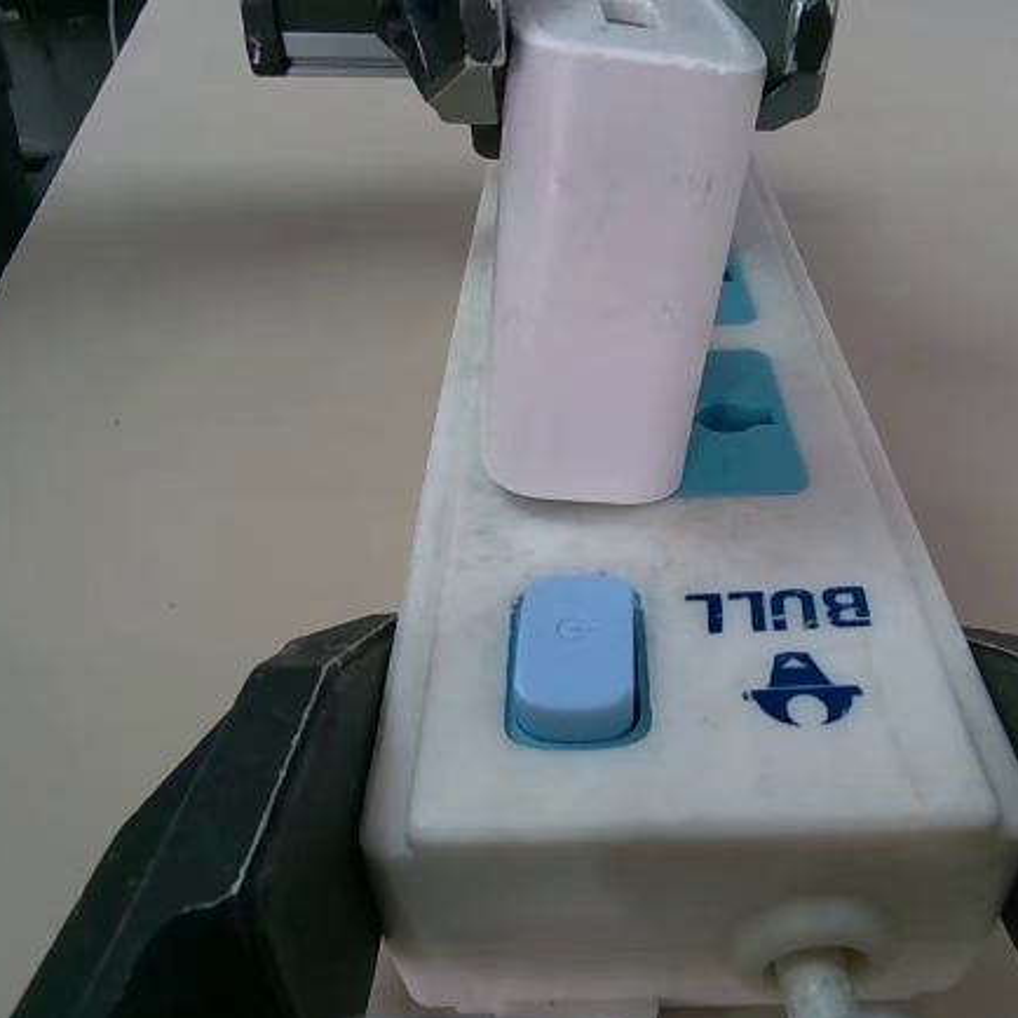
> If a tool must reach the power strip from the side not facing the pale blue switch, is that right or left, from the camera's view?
right
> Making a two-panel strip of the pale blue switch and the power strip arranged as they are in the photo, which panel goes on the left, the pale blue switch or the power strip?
the pale blue switch
